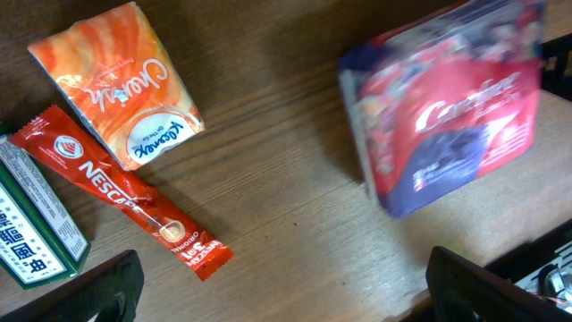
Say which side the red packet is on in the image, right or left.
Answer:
left
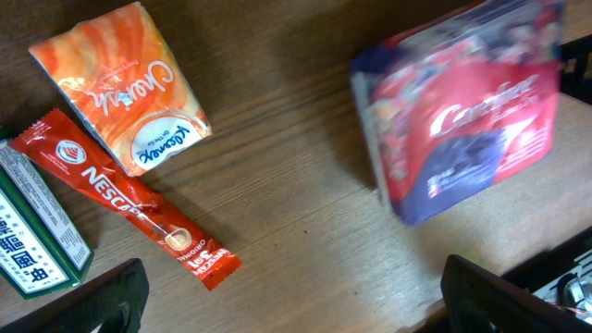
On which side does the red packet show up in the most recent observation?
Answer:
left
